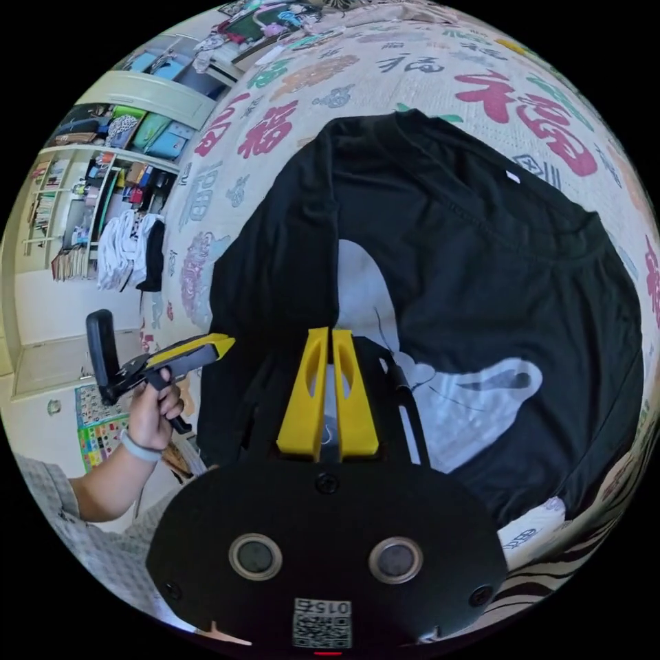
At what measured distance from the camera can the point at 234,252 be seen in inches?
9.15

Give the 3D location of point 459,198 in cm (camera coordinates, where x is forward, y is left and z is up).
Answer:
(11.1, -10.1, 10.9)

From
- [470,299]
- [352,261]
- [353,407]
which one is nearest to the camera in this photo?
[353,407]

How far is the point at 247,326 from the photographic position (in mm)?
229

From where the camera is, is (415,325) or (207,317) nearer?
(415,325)

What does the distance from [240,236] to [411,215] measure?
0.694 ft

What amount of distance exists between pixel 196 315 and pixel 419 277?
0.360 metres

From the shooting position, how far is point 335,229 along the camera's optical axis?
0.162m

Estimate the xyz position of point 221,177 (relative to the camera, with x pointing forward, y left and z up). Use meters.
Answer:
(0.253, 0.205, 0.293)

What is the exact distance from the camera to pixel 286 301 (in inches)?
7.73

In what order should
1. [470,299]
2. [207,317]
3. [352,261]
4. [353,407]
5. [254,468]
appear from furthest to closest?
[207,317], [352,261], [470,299], [353,407], [254,468]

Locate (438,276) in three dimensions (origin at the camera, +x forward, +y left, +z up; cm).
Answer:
(13.1, -8.1, 4.4)

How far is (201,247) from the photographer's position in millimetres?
286

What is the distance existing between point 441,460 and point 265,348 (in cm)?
22.2

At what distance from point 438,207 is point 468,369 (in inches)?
5.12

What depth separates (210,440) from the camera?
13.42 inches

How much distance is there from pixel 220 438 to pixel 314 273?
360mm

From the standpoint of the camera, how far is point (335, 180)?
0.155 m

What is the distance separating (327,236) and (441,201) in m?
0.104

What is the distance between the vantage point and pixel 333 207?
160 millimetres

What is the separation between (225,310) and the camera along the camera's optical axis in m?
0.249

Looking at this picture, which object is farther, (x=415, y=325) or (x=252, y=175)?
(x=252, y=175)

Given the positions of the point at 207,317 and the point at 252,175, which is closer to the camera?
the point at 252,175
